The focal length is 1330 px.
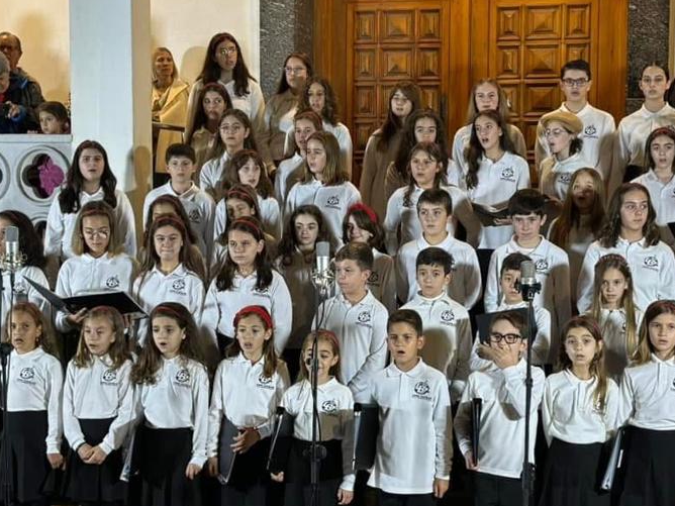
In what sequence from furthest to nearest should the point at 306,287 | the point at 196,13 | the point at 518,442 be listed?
the point at 196,13, the point at 306,287, the point at 518,442

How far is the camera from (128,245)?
7891 millimetres

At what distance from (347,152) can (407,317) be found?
214 centimetres

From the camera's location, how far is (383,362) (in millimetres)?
6841

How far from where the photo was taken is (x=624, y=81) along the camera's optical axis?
34.4 feet

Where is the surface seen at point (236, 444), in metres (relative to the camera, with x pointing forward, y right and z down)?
(6.53, -0.49, 0.94)

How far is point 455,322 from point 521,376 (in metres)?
0.65

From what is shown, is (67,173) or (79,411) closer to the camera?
(79,411)

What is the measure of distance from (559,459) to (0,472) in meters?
2.77

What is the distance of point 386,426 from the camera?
6520mm

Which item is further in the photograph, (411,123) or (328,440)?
(411,123)

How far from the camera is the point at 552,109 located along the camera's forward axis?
35.8 feet

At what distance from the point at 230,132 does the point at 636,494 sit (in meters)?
3.39

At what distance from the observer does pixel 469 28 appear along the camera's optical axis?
36.1 feet

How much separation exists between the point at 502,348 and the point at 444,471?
26.1 inches

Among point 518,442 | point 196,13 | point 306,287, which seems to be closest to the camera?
point 518,442

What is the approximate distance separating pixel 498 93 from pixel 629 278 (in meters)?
1.80

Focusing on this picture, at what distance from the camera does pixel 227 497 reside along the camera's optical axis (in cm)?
665

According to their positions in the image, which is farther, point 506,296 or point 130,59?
point 130,59

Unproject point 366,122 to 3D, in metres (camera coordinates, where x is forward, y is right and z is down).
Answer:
(11.22, 0.24, -1.10)

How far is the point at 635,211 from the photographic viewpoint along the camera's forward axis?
696cm

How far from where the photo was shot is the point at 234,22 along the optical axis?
10777 mm

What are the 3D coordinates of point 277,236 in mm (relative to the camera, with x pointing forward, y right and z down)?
(7989, -361, -97)
